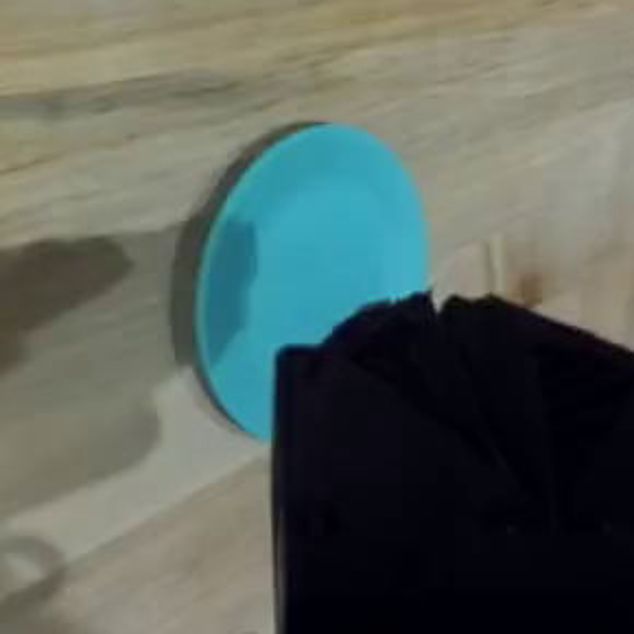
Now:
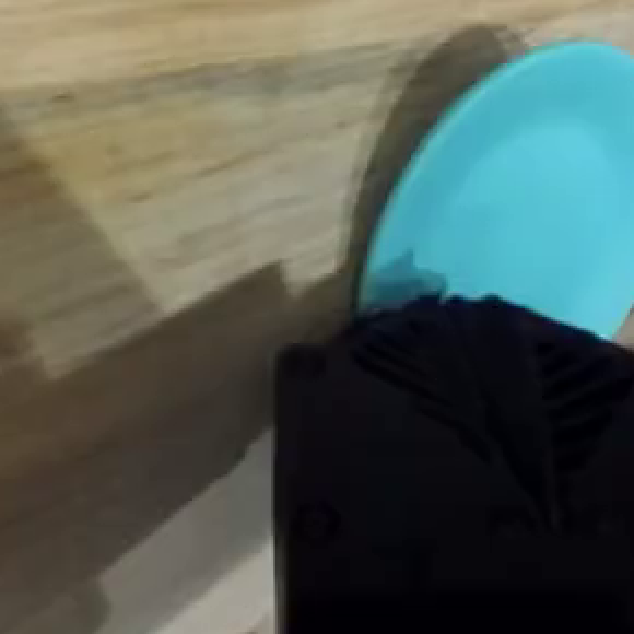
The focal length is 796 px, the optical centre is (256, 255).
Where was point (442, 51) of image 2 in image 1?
[228, 79]
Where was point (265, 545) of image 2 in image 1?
[104, 473]
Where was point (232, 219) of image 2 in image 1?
[28, 208]
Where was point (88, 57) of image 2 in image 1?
out of view
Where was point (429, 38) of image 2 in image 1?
[212, 69]
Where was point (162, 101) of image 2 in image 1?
out of view
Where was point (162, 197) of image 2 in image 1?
out of view
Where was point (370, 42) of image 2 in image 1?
[148, 75]
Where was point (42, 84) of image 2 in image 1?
out of view
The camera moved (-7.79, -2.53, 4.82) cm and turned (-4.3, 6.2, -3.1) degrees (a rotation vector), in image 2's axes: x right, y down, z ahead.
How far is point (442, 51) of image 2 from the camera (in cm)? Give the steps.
Match in image 1: (228, 79)
Lens distortion: small
With the camera's turn undone = (228, 79) rotated by (4.3, -6.2, 3.1) degrees = (151, 10)
Parallax in x = 151 - 442 = -291 px
Pixels from centre = 151 - 256 = -105 px
Depth = (focal length * move right - pixels from centre * move ahead) / parallax = (796 * (-7.79) - (-105) * 4.82) / (-291) = (-6200.84 - (-506.1)) / (-291) = -5694.74 / (-291) = 19.6 cm
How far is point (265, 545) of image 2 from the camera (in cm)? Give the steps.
Match in image 1: (104, 473)
Lens distortion: small
With the camera's turn undone = (104, 473) rotated by (4.3, -6.2, 3.1) degrees = (6, 404)
Parallax in x = 6 - 265 = -259 px
Pixels from centre = 6 - 256 = -250 px
Depth = (focal length * move right - pixels from centre * move ahead) / parallax = (796 * (-7.79) - (-250) * 4.82) / (-259) = (-6200.84 - (-1205)) / (-259) = -4995.84 / (-259) = 19.3 cm
